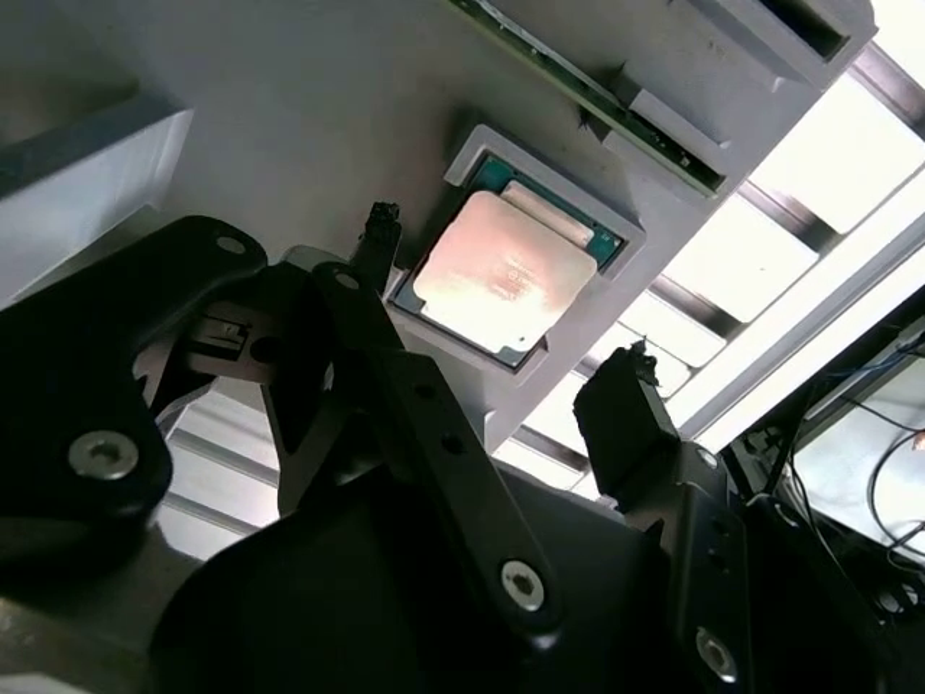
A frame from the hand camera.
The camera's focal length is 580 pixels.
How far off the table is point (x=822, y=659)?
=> 12.6 cm
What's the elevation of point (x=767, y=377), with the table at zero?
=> 0.0 cm
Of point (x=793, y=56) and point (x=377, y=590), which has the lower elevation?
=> point (x=793, y=56)
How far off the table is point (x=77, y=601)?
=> 13.6 cm
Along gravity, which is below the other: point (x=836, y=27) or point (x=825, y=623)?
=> point (x=836, y=27)
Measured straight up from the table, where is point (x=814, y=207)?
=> 0.0 cm
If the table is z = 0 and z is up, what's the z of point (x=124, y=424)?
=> 11.9 cm
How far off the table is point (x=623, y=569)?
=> 11.9 cm
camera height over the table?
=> 16.5 cm
